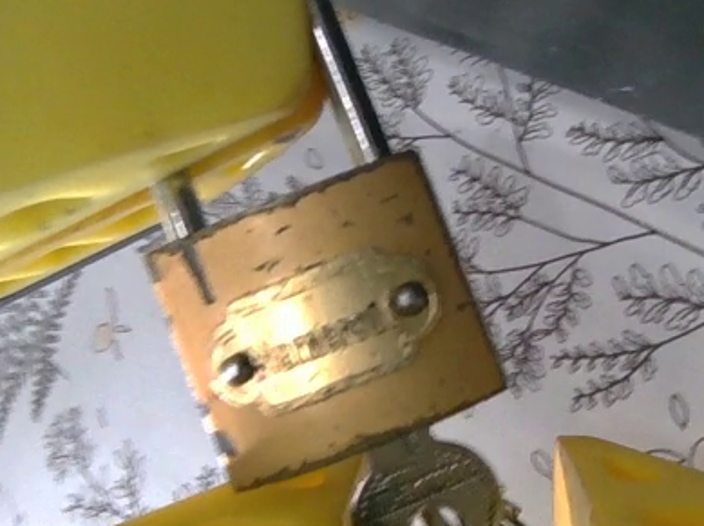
As viewed by the camera, the gripper fingers sit, relative to the small brass padlock at pixel [326, 342], on the right.
The way the silver key at pixel [424, 505] must go, vertically in the frame, to land at the small brass padlock at pixel [326, 342] is up.
